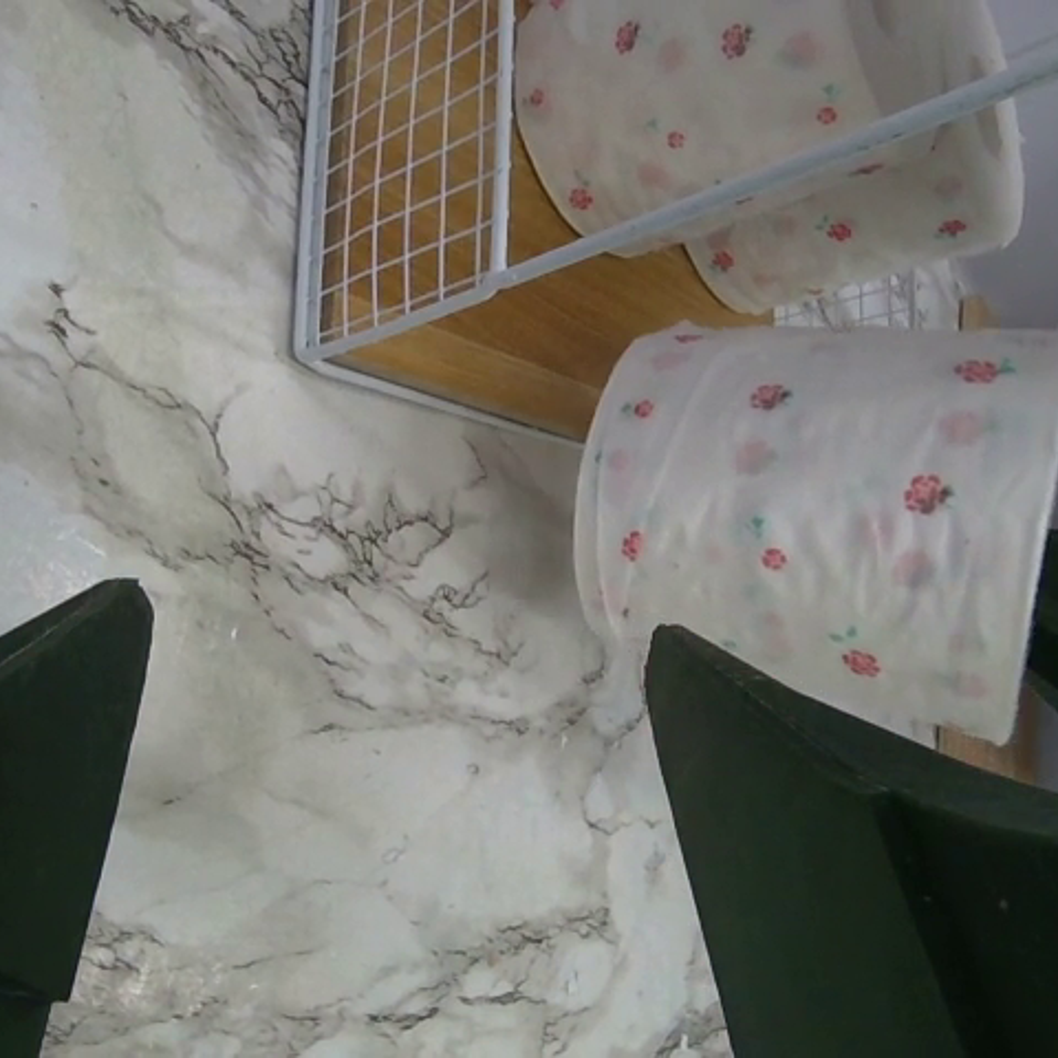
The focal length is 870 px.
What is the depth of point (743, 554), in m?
0.227
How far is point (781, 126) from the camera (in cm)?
27.6
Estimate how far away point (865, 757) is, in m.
0.086
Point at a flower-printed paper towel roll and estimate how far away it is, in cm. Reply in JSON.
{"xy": [823, 501], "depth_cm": 21.4}
